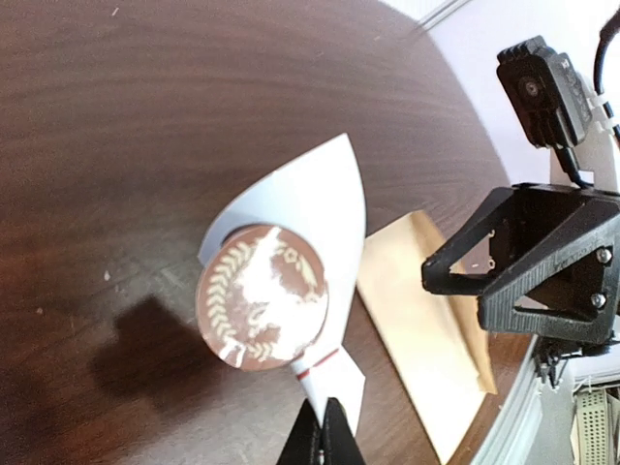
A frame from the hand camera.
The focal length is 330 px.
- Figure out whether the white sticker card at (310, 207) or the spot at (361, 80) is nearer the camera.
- the white sticker card at (310, 207)
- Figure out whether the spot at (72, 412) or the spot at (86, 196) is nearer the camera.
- the spot at (72, 412)
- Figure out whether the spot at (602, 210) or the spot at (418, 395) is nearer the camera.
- the spot at (602, 210)
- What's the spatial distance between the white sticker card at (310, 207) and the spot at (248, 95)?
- about 187 mm
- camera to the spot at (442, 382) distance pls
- about 262 mm
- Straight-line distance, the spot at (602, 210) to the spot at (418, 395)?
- about 199 mm
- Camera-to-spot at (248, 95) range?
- about 229 mm
